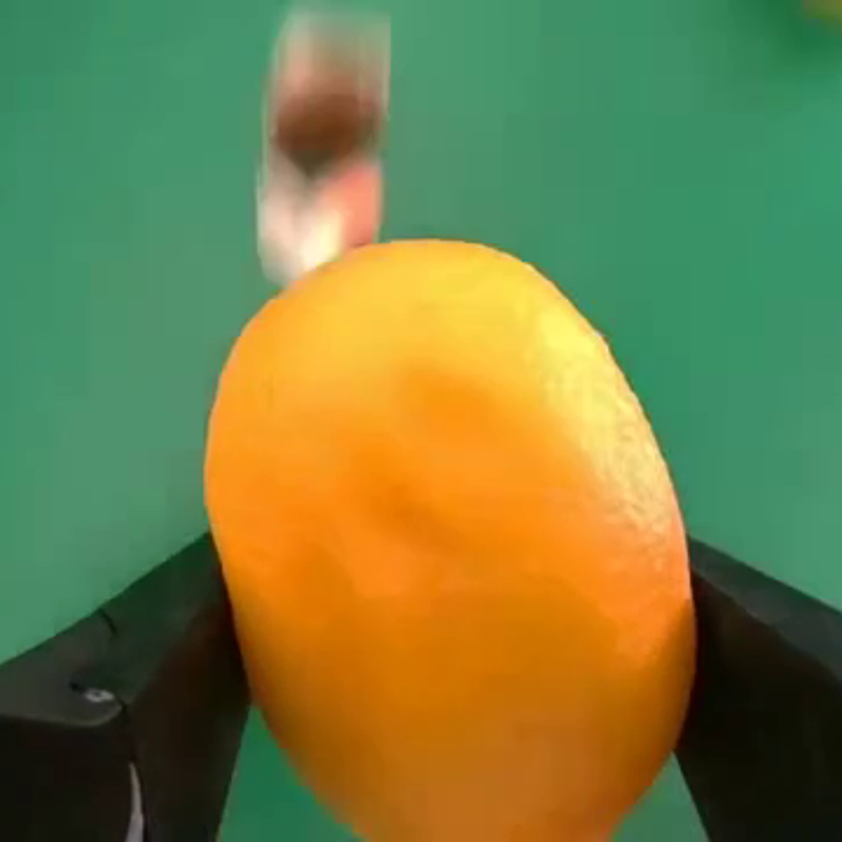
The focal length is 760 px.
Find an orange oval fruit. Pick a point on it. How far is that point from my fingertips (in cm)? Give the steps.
Where the fingertips would meet: pixel (430, 560), depth: about 11.0 cm
Orange oval fruit: pixel (447, 539), depth: about 7.5 cm
Ahead = object depth - fingertip depth = 7.5 - 11.0 = -3.5 cm
Right of the fingertips: about -0.1 cm
Down from the fingertips: about -0.8 cm
Total distance = sqrt(ahead^2 + right^2 + down^2) = sqrt((-3.5)^2 + (-0.1)^2 + (-0.8)^2) = 3.6 cm
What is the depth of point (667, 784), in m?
0.17
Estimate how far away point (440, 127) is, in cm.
18.4
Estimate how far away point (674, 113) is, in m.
0.20
